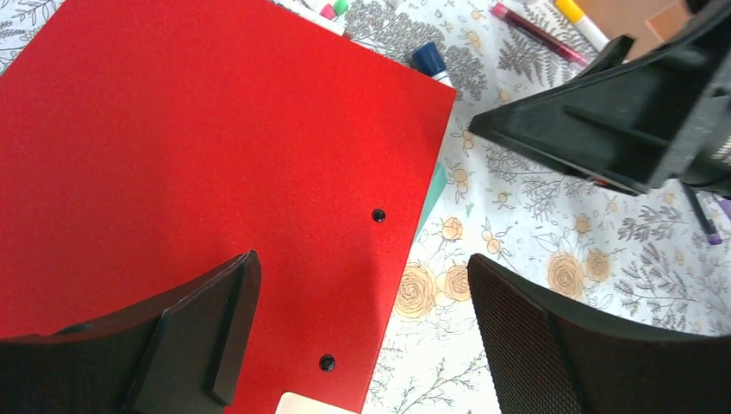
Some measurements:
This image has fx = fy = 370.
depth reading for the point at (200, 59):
21.0 centimetres
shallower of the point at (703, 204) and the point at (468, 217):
the point at (468, 217)
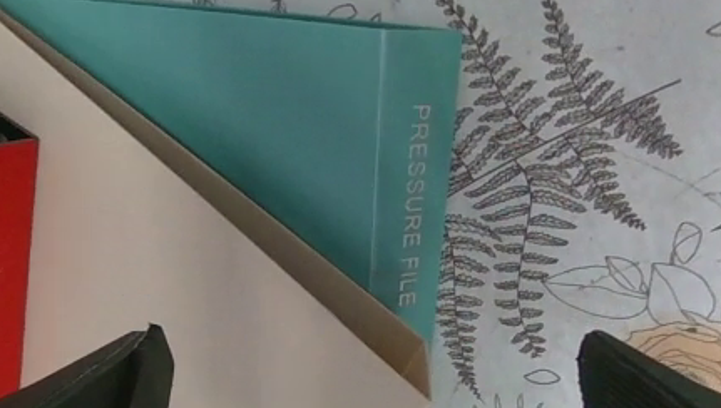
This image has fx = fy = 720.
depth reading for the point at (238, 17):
18.5 centimetres
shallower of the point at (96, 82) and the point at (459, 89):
the point at (459, 89)
